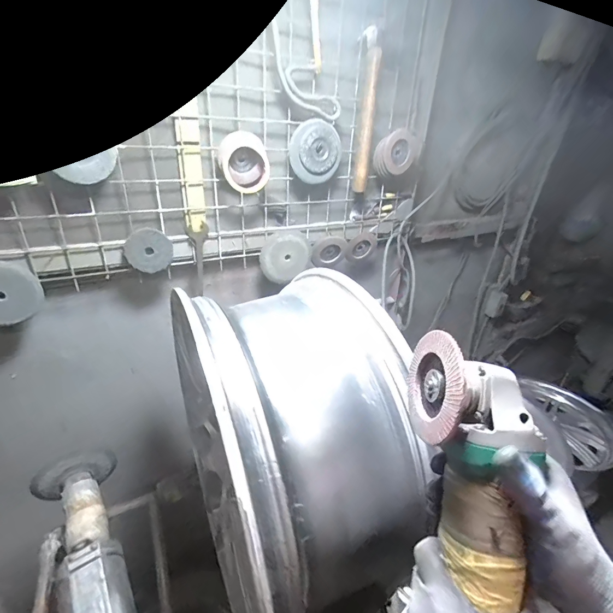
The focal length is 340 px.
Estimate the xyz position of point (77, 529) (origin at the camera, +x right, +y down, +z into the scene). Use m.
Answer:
(-0.379, 0.369, 0.569)

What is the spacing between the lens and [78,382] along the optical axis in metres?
0.72

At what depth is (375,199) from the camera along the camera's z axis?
829 mm

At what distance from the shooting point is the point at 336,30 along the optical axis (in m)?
0.63

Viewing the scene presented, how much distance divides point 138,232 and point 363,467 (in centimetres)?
54.2

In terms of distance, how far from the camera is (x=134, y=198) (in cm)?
60.5

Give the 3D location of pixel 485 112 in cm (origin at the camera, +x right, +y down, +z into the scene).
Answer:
(47.8, -51.8, 91.7)

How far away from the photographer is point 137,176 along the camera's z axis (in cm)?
59.4

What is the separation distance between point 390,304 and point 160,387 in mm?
654

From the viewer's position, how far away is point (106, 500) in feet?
2.42

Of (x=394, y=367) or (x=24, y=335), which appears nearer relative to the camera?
(x=394, y=367)

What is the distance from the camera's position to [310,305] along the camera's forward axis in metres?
0.49

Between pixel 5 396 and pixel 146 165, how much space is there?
1.691 feet

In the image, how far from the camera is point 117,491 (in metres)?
0.75

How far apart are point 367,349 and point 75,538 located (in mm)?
581

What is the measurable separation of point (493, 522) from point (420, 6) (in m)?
0.86

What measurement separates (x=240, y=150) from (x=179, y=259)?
23.9 centimetres

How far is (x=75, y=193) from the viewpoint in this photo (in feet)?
1.81

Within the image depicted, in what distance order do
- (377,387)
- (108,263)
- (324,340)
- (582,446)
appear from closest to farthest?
(377,387)
(324,340)
(108,263)
(582,446)

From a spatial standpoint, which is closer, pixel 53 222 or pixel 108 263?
pixel 53 222

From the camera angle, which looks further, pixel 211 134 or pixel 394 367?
pixel 211 134

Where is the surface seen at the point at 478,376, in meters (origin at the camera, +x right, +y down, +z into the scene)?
(0.145, 0.059, 0.289)

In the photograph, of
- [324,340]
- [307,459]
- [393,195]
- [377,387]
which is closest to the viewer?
[307,459]
